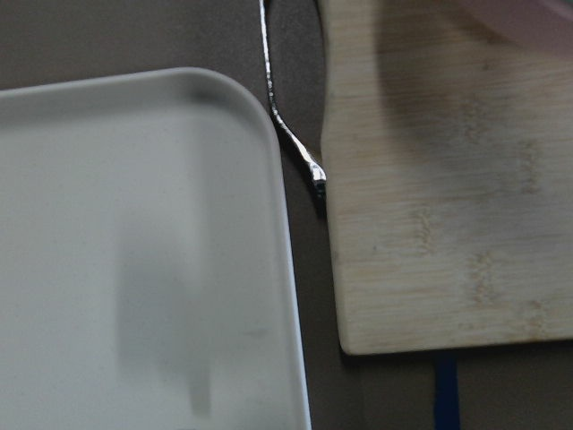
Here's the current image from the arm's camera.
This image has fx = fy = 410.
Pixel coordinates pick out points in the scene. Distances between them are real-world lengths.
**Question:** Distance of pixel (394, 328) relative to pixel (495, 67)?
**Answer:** 0.099 m.

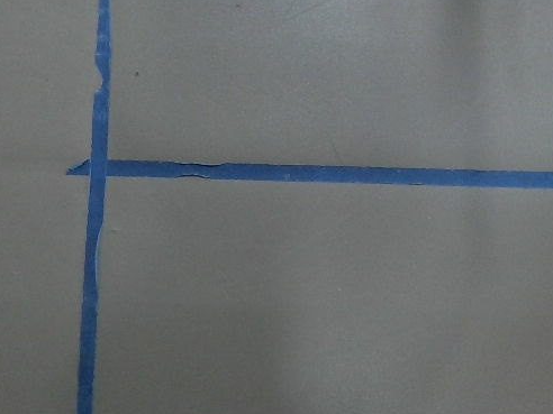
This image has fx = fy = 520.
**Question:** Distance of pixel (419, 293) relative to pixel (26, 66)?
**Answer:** 0.274 m.

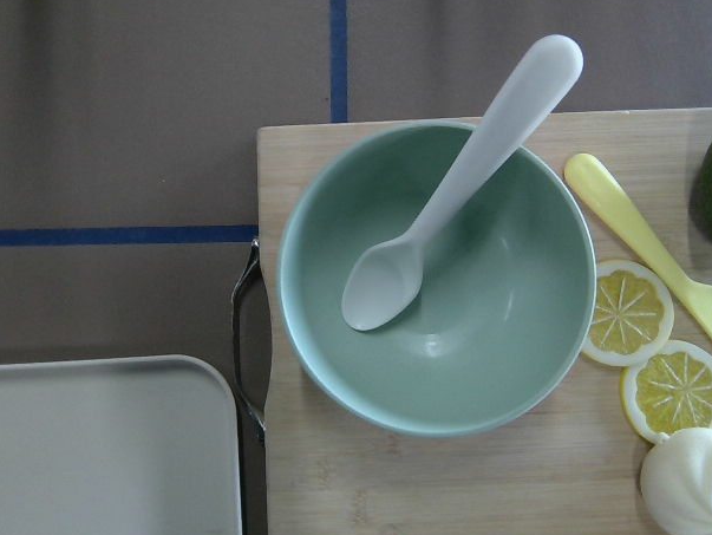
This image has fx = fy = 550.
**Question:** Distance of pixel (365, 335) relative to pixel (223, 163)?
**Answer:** 0.137 m.

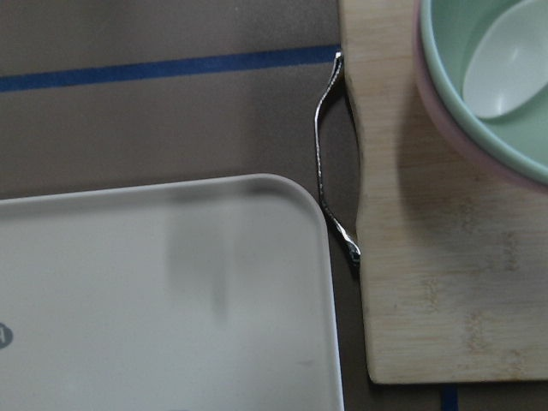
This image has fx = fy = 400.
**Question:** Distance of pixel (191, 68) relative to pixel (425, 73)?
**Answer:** 0.144 m.

